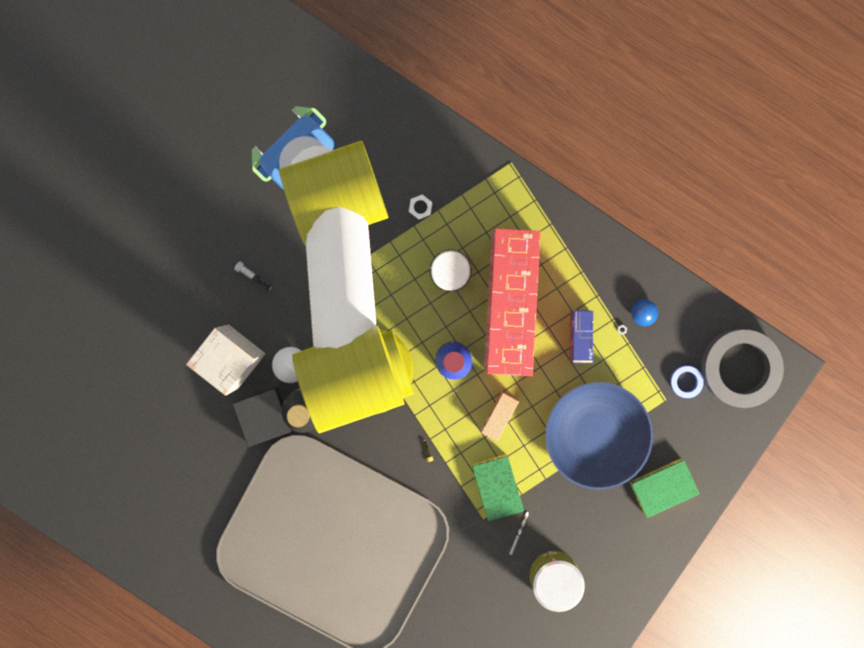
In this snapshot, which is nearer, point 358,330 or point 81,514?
point 358,330

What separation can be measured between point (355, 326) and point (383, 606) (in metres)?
0.789

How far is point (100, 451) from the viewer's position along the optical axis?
2918mm

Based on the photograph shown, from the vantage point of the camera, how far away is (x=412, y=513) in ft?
9.571

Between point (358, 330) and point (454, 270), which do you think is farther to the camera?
point (454, 270)

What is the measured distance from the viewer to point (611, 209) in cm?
372.8

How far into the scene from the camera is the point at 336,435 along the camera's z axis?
9.572 feet

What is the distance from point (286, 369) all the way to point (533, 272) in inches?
15.88

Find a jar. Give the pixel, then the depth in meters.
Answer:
[450, 270], 2.781 meters

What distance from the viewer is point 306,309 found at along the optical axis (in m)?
2.913

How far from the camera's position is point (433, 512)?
114.85 inches

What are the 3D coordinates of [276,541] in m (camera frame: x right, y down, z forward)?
(-0.233, 0.326, 2.918)

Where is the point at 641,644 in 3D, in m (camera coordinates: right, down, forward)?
(0.405, 0.617, 3.748)

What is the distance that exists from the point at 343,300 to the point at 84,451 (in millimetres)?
810

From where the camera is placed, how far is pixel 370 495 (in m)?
2.917

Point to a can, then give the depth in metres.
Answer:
[556, 581], 2.813 metres

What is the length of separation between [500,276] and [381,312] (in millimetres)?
248

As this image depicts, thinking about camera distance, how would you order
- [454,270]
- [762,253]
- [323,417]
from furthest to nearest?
[762,253], [454,270], [323,417]

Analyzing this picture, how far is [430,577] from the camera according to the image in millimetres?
2923
